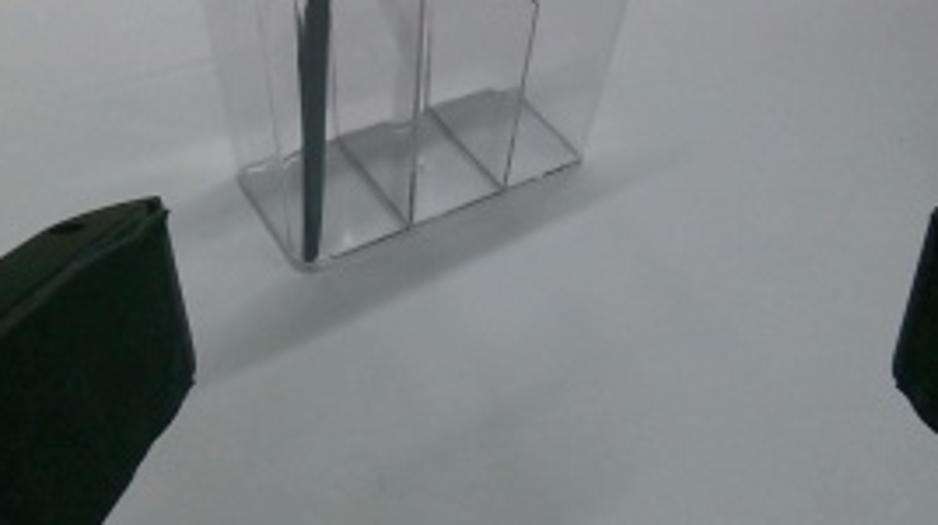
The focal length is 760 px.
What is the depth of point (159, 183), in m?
0.275
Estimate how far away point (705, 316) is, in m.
0.266
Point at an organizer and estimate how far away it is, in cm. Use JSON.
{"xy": [467, 8], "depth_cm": 21.2}
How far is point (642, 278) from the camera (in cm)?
27.4
